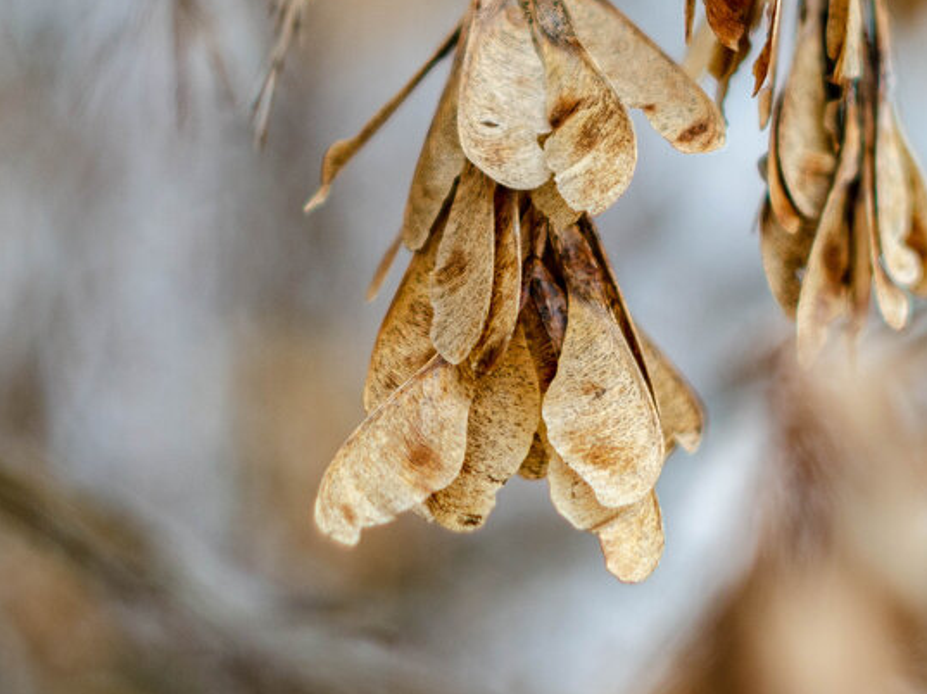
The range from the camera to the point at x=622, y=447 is 8 inches.
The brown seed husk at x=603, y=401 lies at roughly 8 inches from the camera.
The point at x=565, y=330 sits 8 inches from the camera.
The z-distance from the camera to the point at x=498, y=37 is 8 inches.
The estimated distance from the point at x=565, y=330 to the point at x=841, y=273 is 2 inches.
